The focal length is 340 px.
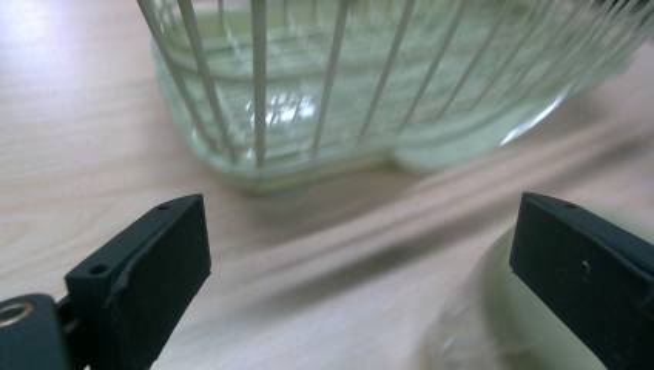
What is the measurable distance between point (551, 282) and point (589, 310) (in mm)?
11

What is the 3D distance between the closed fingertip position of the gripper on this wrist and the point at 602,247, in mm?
65

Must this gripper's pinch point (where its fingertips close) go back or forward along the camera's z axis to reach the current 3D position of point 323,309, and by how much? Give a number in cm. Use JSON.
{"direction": "forward", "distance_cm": 6.8}

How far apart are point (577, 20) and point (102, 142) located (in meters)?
0.452

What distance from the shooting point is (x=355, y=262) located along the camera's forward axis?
0.657 feet

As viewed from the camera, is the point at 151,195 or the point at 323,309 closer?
the point at 323,309

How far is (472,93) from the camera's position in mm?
298

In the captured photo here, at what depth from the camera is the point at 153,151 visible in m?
0.242

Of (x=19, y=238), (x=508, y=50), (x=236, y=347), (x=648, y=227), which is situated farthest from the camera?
(x=508, y=50)

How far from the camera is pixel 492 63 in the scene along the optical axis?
1.067 feet

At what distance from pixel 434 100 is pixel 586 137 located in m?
0.150

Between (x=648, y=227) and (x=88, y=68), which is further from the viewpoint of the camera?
(x=88, y=68)

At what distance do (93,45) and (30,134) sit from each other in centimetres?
13.4

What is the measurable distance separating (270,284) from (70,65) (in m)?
0.282

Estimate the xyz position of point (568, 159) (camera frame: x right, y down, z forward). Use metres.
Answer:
(0.206, -0.021, 0.281)

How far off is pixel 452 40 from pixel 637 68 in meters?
0.254

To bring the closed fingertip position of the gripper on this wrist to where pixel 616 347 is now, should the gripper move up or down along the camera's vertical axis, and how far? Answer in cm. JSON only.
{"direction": "down", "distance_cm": 2.5}

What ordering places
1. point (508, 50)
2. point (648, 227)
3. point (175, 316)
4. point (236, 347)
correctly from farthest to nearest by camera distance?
point (508, 50) → point (648, 227) → point (236, 347) → point (175, 316)

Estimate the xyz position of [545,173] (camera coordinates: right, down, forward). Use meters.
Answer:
(0.177, -0.009, 0.267)

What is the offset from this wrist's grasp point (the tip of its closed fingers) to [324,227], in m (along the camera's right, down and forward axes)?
(-0.011, 0.021, 0.102)

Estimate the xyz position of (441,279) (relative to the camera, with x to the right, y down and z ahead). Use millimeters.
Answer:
(69, 57, 198)

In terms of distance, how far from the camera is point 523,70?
0.320 metres

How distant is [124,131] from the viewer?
0.253 metres

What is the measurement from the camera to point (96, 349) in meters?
0.058

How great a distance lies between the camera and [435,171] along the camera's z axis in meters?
0.256

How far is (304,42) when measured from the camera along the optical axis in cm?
30.2

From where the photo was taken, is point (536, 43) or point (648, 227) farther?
point (536, 43)
